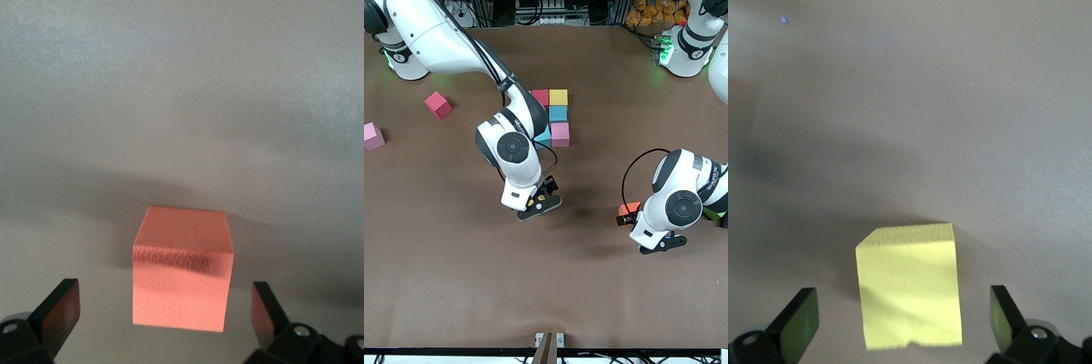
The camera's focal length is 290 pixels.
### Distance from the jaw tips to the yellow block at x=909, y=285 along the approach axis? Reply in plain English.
0.3 inches forward.

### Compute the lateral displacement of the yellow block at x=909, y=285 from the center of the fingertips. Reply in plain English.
0.1 inches to the right, roughly.

